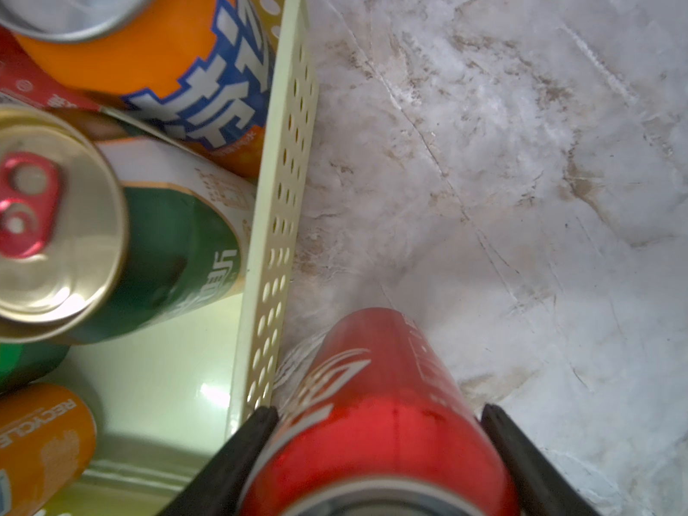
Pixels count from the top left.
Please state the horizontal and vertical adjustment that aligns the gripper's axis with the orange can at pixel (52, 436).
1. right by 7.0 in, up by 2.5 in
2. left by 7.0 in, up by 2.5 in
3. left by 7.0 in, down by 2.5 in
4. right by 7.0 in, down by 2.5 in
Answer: 3.
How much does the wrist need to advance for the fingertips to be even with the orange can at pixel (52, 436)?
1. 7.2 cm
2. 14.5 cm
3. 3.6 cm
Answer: 3.
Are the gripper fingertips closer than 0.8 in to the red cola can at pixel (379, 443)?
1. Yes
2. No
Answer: 2.
